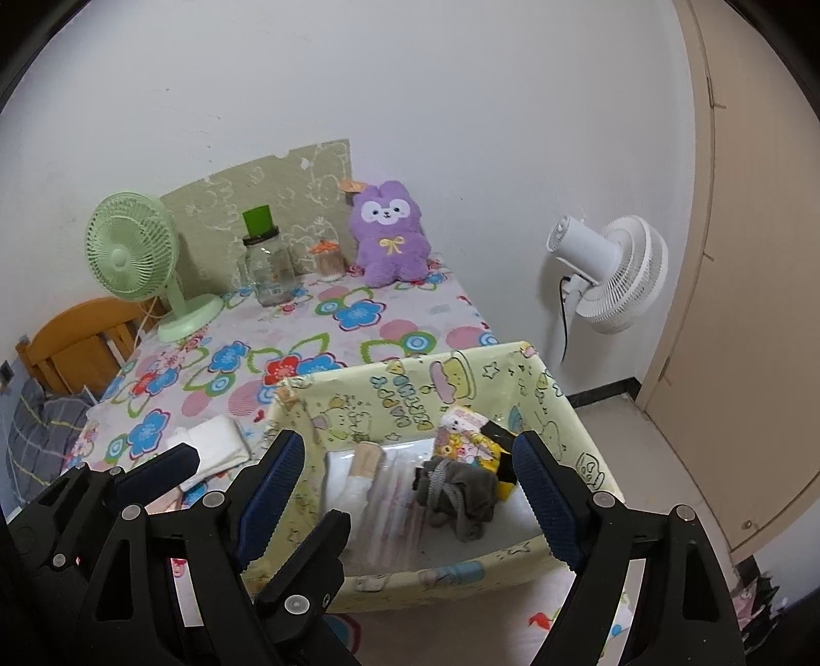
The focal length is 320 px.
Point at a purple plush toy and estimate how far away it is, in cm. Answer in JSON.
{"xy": [385, 221], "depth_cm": 53.6}
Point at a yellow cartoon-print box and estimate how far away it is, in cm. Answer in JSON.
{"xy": [391, 401], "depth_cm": 23.8}
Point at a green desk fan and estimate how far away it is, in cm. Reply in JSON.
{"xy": [146, 264], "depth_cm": 38.6}
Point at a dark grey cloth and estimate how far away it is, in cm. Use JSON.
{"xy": [456, 491], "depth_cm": 18.5}
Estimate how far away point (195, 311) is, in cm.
55.2
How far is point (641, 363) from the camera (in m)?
1.040
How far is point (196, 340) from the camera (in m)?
0.498
